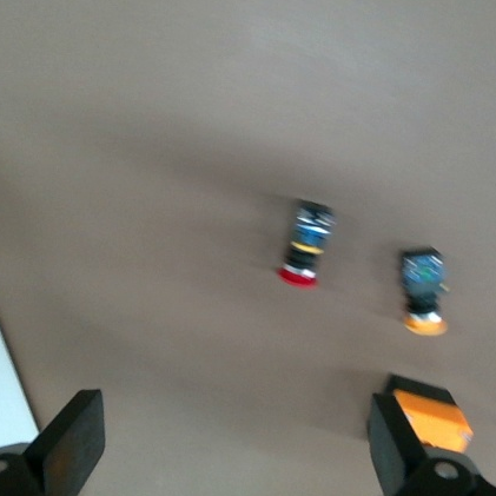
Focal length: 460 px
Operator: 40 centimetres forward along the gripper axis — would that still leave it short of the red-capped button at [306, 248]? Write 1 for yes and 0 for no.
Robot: 0
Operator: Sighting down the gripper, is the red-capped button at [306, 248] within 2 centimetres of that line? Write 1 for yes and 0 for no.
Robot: 0
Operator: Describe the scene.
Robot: Two small cylindrical components, one with a red end and one with an orange end, lie on a plain grey-beige surface. Dark gripper fingers reach in from the bottom corners, with an orange and black block by the right one. A pale, light-coloured object is partly visible at the left edge, and the image is slightly blurry.
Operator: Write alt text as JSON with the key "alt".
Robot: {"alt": "Blurry view past dark gripper fingers of small components lying on a plain grey-beige surface"}
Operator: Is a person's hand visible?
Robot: No, no hand is visible.
